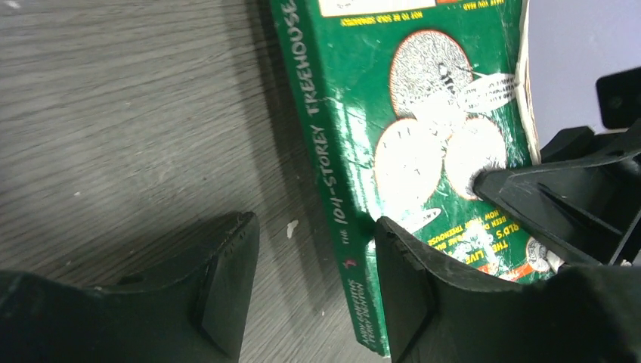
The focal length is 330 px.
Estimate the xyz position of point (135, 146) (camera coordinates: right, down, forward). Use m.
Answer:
(-0.063, -0.013, 0.111)

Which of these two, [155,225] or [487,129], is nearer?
[155,225]

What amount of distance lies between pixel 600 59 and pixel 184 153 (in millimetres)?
588

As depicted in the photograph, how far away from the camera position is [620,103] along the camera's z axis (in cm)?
23.0

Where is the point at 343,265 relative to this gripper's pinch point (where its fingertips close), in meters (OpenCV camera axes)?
(0.014, 0.022, 0.010)

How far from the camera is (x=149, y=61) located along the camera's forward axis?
113 millimetres

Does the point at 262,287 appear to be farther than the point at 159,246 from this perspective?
Yes

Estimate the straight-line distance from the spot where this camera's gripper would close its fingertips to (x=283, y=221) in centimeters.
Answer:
2.5

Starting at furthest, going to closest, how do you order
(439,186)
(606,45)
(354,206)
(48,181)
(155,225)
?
(606,45) → (439,186) → (354,206) → (155,225) → (48,181)

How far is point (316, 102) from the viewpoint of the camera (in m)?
0.135

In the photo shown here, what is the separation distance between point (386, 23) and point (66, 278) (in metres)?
0.151

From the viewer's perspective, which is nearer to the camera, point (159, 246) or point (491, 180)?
point (159, 246)

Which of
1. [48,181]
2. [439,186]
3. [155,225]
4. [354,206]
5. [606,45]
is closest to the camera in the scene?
[48,181]

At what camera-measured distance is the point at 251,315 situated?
15.5 cm

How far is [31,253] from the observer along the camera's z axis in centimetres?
9.1

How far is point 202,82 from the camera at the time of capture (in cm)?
12.9

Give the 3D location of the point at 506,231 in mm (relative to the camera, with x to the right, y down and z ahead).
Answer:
(105, 27, 184)

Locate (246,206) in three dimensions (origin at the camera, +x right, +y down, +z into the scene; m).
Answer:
(-0.034, 0.010, 0.149)

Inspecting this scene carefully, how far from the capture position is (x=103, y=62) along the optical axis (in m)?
0.102

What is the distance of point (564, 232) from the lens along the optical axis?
18.0cm

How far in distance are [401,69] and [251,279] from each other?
11.2 centimetres

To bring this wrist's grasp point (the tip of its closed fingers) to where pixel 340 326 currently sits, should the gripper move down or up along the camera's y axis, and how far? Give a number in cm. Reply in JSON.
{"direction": "down", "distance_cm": 7.6}

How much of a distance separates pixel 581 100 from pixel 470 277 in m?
0.577

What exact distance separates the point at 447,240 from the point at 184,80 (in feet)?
0.470

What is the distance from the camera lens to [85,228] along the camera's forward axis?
101 millimetres

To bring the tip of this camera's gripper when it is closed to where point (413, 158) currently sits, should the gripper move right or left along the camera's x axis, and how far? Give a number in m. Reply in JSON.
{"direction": "right", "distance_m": 0.046}

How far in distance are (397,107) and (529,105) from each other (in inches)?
3.57
